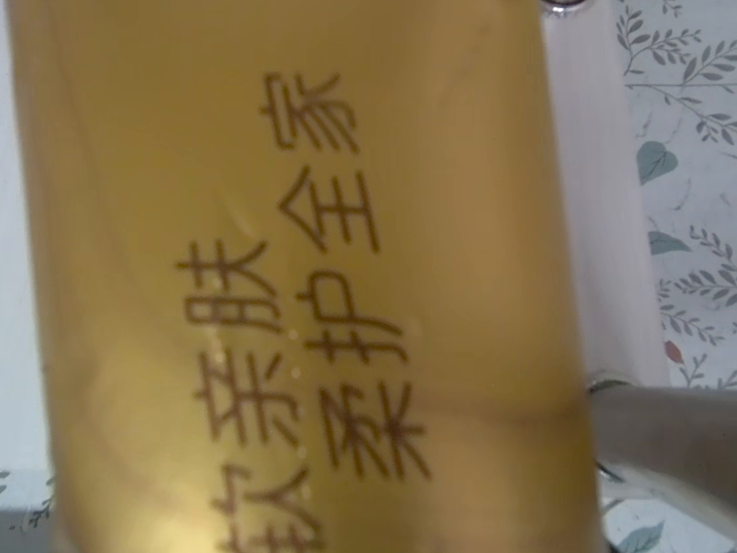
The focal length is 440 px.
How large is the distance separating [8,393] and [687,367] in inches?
11.06

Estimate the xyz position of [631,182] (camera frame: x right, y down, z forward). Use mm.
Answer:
(94, -32, 163)

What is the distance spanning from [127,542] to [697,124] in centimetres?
29.4

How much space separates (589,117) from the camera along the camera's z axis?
16.7 centimetres

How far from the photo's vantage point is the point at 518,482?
5.9 cm

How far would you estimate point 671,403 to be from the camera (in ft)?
0.378

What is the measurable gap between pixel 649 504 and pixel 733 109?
0.192m

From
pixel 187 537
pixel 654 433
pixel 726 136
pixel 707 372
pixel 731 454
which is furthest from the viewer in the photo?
pixel 726 136

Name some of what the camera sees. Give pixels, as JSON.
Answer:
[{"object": "gold box", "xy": [284, 262]}]

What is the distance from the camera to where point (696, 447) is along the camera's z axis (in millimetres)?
103

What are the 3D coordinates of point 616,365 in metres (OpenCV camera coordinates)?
(0.081, 0.026, 0.152)

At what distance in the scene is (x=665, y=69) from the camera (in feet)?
0.800

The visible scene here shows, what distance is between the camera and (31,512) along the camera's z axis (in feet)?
0.678

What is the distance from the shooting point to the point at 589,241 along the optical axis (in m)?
0.159

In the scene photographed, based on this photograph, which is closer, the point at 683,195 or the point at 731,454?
the point at 731,454

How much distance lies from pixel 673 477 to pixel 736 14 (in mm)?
264

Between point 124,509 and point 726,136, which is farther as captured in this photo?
point 726,136

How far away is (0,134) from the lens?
16.8 cm
